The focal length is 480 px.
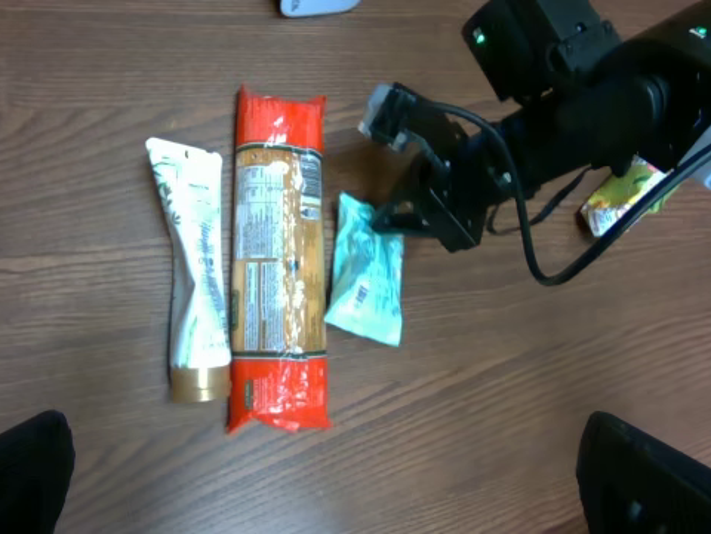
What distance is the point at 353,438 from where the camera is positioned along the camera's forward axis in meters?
0.449

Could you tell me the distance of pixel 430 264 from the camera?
1.651 feet

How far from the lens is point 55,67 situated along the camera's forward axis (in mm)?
392

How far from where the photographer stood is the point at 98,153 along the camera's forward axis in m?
0.396

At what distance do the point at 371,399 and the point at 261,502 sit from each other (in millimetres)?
133

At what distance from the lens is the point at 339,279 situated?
1.460 ft

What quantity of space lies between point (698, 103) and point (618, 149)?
0.155 feet

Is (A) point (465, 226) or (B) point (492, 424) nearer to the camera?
(A) point (465, 226)

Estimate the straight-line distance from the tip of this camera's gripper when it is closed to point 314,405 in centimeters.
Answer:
33.0

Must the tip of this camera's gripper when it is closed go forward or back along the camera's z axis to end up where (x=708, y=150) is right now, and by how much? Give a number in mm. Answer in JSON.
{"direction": "forward", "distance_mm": 163}

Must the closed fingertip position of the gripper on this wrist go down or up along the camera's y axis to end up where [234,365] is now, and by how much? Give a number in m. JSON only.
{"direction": "down", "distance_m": 0.048}

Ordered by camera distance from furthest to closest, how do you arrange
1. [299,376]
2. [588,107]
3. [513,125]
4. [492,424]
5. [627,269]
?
[627,269] > [492,424] > [299,376] > [513,125] > [588,107]

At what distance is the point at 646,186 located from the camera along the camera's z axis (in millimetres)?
564

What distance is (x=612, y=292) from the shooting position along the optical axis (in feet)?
1.932

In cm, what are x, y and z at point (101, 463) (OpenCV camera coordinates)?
(-20.4, 15.8, 36.8)

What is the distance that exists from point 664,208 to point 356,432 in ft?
1.608

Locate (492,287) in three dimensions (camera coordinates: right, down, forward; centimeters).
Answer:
(14.5, 2.2, 52.8)

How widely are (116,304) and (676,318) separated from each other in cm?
63.9

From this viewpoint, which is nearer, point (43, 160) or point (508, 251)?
point (43, 160)

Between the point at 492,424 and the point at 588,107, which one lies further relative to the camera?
the point at 492,424

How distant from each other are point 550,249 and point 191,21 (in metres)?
0.447

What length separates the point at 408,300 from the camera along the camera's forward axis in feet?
1.603

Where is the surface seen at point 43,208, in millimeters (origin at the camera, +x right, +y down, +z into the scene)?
(-257, -48, 375)

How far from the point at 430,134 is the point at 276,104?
146 millimetres

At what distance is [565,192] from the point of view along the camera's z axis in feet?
1.862

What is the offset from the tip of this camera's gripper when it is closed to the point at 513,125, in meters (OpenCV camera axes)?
(0.118, -0.133, 0.252)

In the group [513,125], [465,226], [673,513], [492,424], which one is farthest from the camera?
[492,424]
